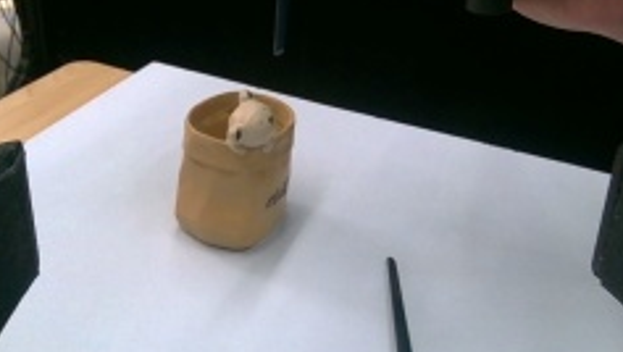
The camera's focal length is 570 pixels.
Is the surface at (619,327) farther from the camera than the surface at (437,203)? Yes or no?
no
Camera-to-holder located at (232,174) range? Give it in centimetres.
~34.3 cm
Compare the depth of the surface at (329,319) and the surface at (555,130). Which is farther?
the surface at (555,130)
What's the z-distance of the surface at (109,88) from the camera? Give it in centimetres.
~58.6 cm
